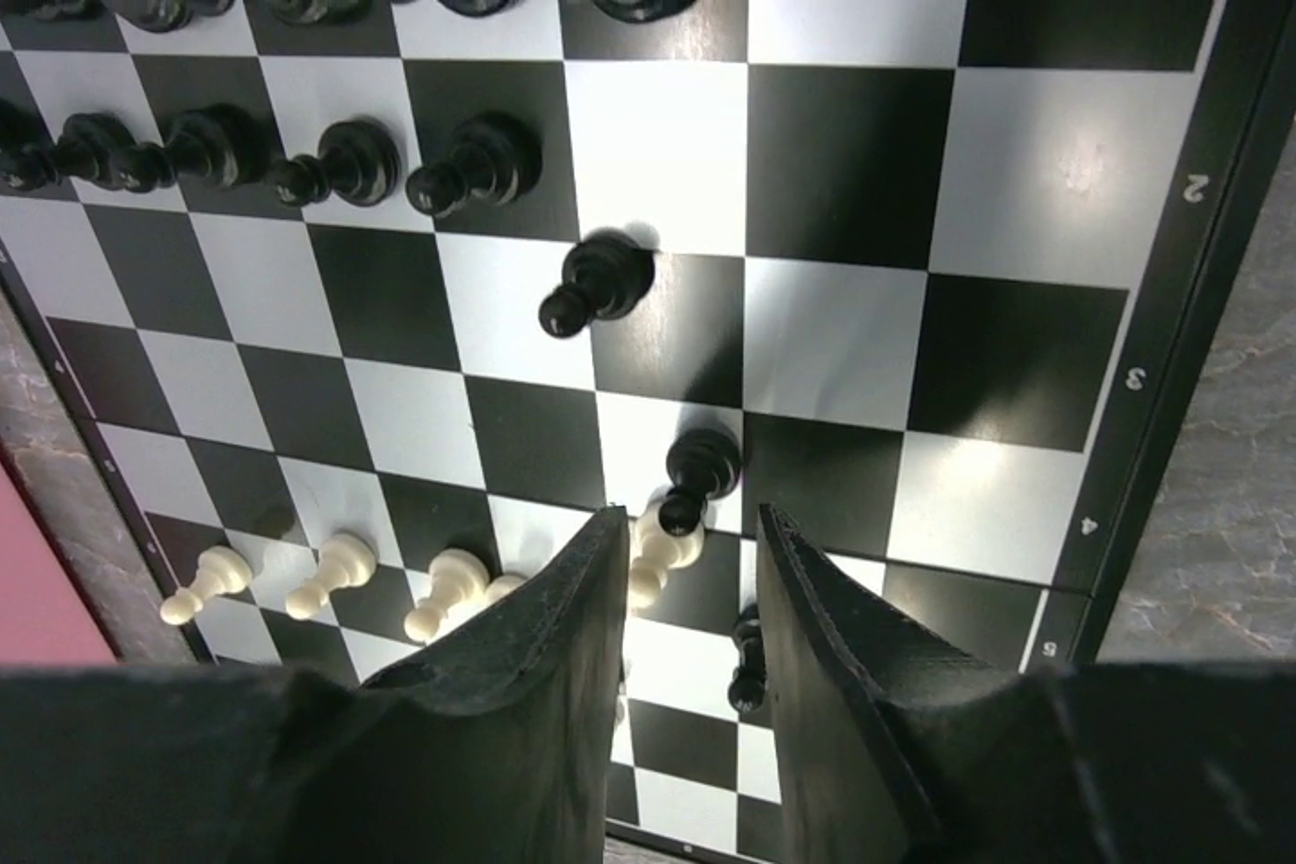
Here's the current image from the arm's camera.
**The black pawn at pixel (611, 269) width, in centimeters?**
I'd estimate 1.5 cm.

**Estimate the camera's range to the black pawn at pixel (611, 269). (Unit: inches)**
The black pawn at pixel (611, 269) sits about 5.5 in away.

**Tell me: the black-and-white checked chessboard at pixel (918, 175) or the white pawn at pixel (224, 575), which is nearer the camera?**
The black-and-white checked chessboard, by the look of it.

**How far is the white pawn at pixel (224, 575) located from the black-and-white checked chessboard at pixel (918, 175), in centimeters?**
roughly 22.3 cm

